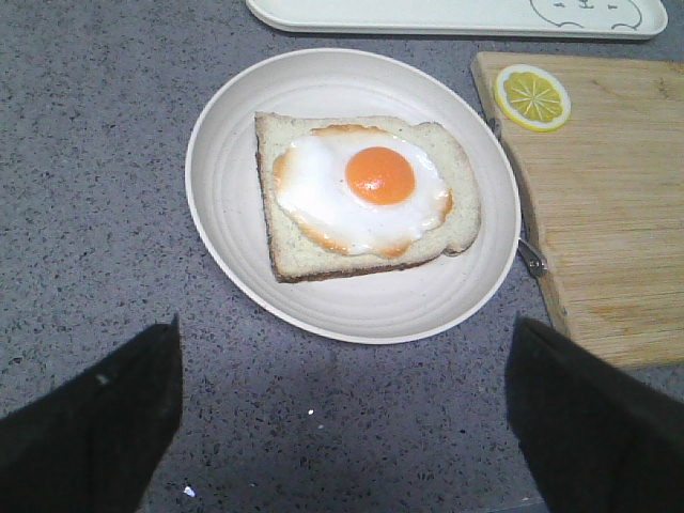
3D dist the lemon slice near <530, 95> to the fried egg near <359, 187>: 16.8 centimetres
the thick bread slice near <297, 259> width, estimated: 13.5 centimetres
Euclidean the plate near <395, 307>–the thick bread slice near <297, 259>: 6.2 centimetres
